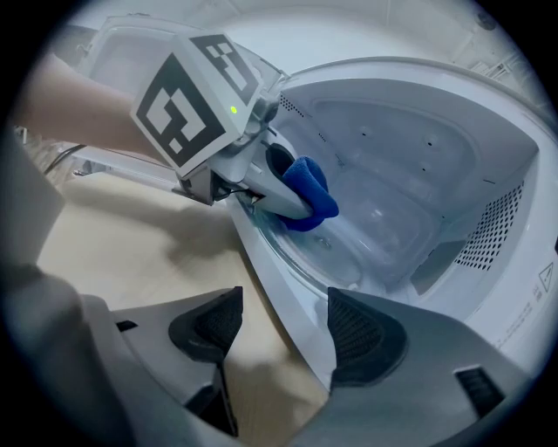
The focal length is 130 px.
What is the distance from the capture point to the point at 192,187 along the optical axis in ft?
0.368

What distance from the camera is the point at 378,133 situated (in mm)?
154

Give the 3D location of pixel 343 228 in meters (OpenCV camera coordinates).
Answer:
(0.164, 0.012, 0.325)

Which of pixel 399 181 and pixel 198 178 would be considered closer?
pixel 198 178

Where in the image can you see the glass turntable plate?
[327,254]

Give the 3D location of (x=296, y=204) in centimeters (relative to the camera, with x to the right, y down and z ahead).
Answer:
(1.7, -2.1, 14.2)

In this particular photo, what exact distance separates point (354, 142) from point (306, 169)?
0.184m

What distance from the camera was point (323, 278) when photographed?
0.129 metres

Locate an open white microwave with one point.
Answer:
(488, 289)

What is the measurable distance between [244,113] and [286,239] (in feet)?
0.421

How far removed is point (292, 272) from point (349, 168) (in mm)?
334

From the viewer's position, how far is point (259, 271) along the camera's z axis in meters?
0.132

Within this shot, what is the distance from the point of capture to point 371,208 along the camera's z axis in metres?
0.281

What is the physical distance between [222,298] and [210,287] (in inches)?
3.26

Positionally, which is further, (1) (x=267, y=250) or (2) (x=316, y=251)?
(2) (x=316, y=251)

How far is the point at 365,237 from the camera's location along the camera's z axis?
0.939 ft

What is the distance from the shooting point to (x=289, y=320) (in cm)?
9.7

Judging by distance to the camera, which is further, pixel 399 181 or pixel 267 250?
pixel 399 181

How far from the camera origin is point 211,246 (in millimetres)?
159
